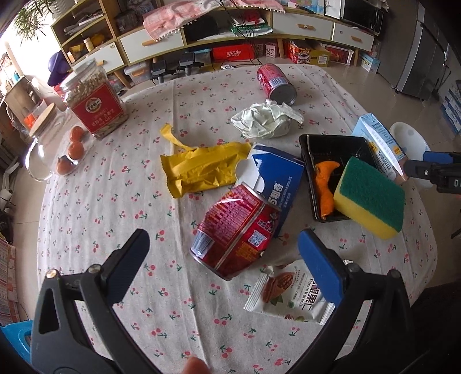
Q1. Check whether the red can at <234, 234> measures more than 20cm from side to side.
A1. No.

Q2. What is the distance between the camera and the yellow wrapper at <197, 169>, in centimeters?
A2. 21.4cm.

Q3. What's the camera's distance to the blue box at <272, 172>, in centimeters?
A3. 19.5cm.

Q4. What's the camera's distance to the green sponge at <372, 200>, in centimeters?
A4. 12.4cm.

